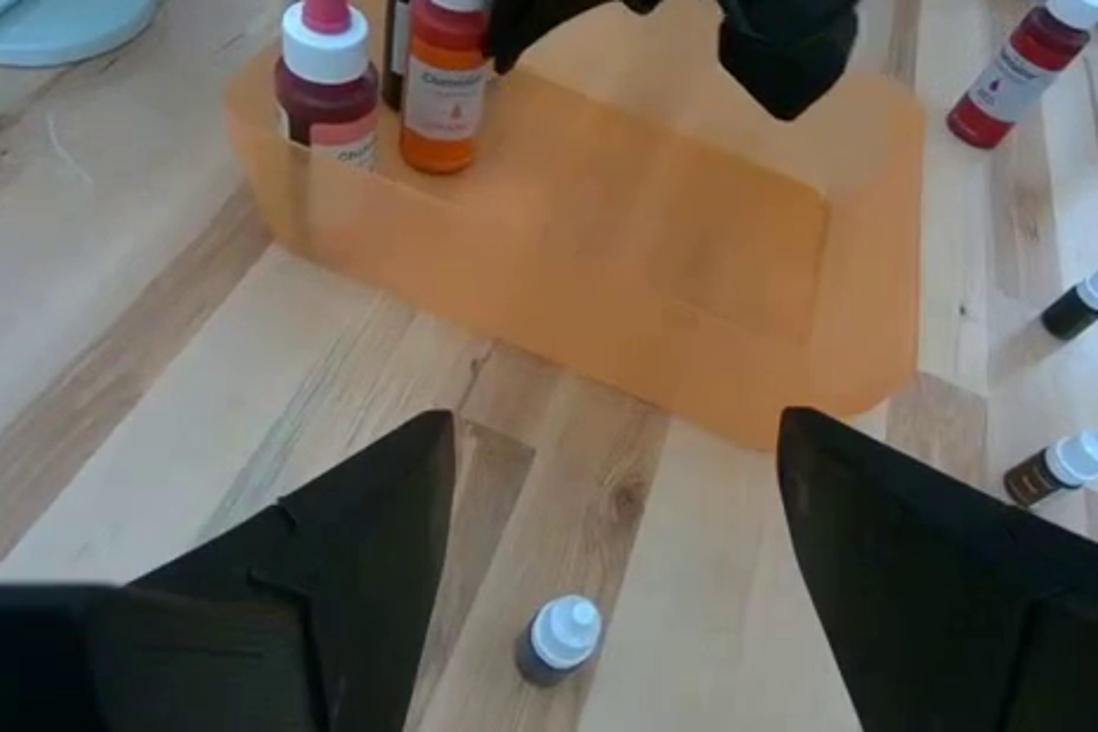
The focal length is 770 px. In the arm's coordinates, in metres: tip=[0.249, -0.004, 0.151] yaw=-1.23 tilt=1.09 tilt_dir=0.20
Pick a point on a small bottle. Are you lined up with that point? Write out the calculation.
Small bottle: pixel (560, 638)
Spot straight below the gripper: (454, 720)
Error right in the image ≈ 0.023 m
Error up in the image ≈ 0.013 m
Image right, in the arm's axes = (cos(yaw), sin(yaw)) = (cos(-1.23), sin(-1.23)) = (0.334, -0.942)
Image up, in the arm's axes = (-sin(yaw), cos(yaw)) = (0.942, 0.334)
Move = error right × image right + error up × image up = 0.023 × (0.334, -0.942) + 0.013 × (0.942, 0.334) = (0.020, -0.017) m
New position = tip + move = (0.249, -0.004) + (0.020, -0.017) = (0.269, -0.021) m
Length of the move = √(0.020² + (-0.017)²) = 0.026 m
Lined up (within 0.02 m)? 0.026 ≥ 0.02, so no
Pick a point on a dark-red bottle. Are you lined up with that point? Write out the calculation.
Dark-red bottle: pixel (324, 76)
Spot straight below the gripper: (454, 720)
Error right in the image ≈ -0.072 m
Error up in the image ≈ 0.163 m
Image right, in the arm's axes = (cos(yaw), sin(yaw)) = (cos(-1.23), sin(-1.23)) = (0.334, -0.942)
Image up, in the arm's axes = (-sin(yaw), cos(yaw)) = (0.942, 0.334)
Move = error right × image right + error up × image up = -0.072 × (0.334, -0.942) + 0.163 × (0.942, 0.334) = (0.129, 0.122) m
New position = tip + move = (0.249, -0.004) + (0.129, 0.122) = (0.378, 0.118) m
Length of the move = √(0.129² + 0.122²) = 0.178 m
Lined up (within 0.02 m)? 0.178 ≥ 0.02, so no
